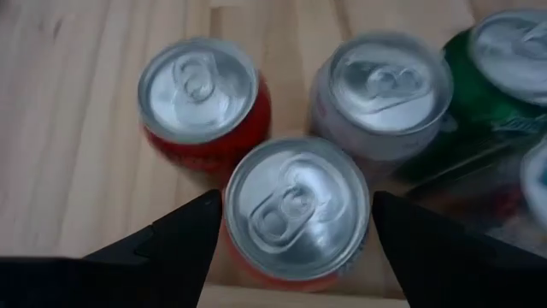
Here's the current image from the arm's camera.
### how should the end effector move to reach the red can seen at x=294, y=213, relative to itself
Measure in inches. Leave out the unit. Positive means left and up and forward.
[0.1, 0.0, -0.2]

